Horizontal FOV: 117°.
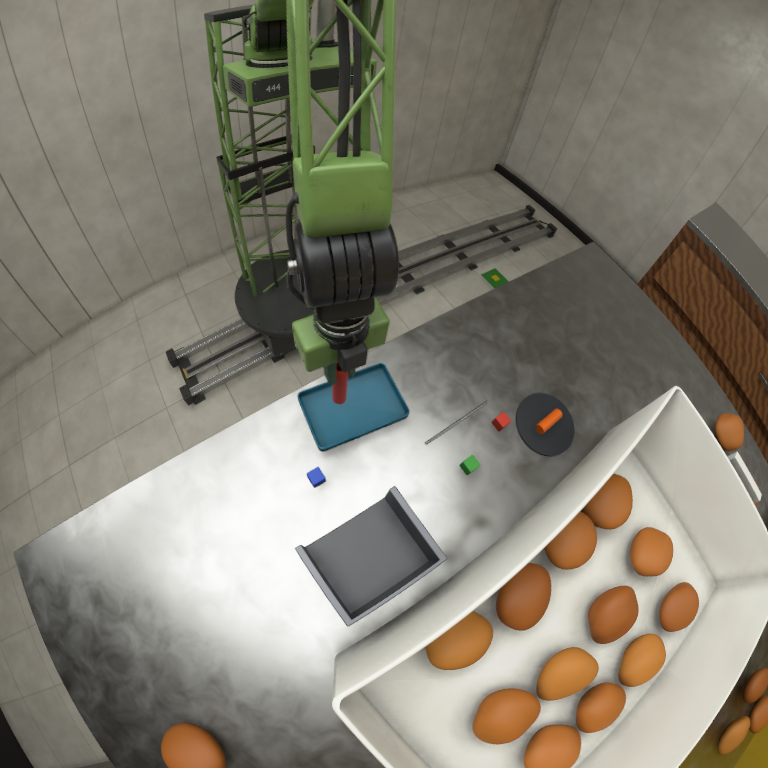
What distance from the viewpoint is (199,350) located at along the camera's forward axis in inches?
65.08

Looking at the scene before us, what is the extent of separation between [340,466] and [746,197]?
8.330 feet

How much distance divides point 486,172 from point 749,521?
3.051 m

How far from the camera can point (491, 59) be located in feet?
5.694

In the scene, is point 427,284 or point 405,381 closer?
point 405,381

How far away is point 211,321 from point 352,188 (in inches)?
67.43

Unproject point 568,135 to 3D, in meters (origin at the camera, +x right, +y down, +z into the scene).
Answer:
(1.323, -1.782, 2.073)

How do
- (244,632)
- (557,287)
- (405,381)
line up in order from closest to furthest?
(244,632) < (405,381) < (557,287)

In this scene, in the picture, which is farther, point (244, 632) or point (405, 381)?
point (405, 381)

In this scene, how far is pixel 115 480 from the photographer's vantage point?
52.24 inches

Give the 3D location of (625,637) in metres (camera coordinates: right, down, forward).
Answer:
(0.477, 0.501, 0.519)

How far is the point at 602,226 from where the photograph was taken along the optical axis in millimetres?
2272

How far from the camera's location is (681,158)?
1.489 meters

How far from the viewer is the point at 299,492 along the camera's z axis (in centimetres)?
61.7

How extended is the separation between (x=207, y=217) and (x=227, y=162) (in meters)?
0.811

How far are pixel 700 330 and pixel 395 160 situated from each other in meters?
2.023

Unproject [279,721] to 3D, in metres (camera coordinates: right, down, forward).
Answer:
(-0.170, 0.548, 0.423)

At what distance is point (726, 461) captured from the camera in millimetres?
492

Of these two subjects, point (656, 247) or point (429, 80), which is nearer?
point (429, 80)

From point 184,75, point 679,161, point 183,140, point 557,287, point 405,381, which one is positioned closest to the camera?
point 405,381

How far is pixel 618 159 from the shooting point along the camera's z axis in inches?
73.58

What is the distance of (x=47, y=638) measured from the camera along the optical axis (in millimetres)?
394

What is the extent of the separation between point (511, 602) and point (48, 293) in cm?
225.5
